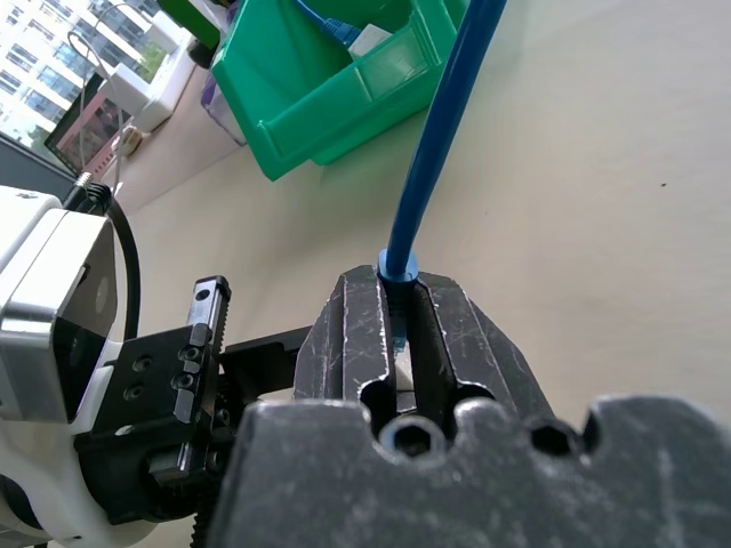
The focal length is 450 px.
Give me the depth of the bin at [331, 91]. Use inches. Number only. 8.7
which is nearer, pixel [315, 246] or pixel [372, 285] pixel [372, 285]
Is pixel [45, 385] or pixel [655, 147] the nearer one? pixel [45, 385]
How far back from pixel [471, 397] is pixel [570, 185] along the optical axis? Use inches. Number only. 3.7
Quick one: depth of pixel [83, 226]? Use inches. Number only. 4.4
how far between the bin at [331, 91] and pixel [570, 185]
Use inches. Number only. 4.9
